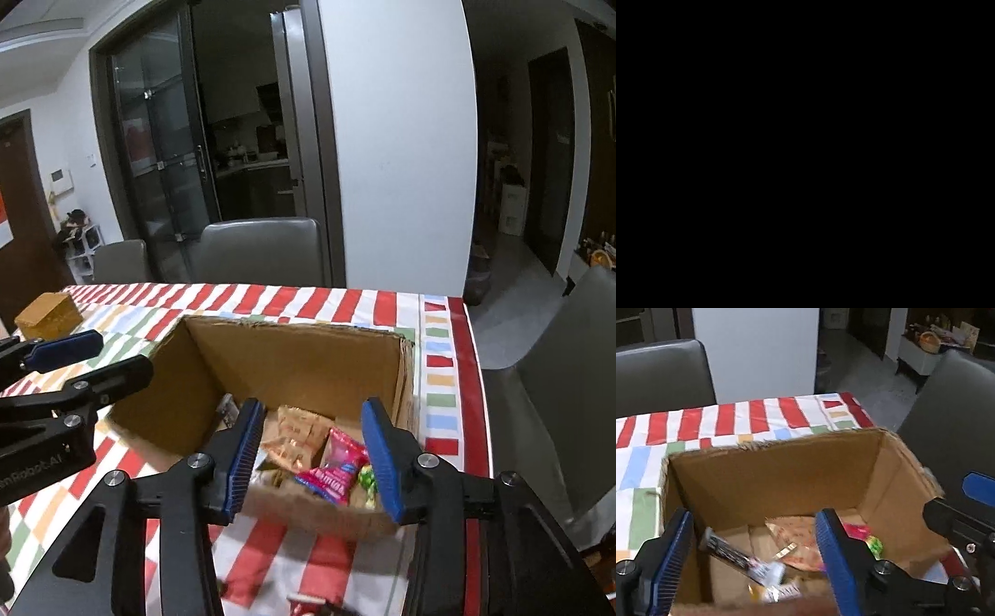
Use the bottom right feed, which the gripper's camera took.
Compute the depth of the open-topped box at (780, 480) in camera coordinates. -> approx. 29.6 centimetres
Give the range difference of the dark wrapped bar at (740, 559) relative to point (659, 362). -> approx. -28.1 centimetres
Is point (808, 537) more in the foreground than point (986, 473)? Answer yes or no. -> yes
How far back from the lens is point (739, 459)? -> approx. 25.7 centimetres
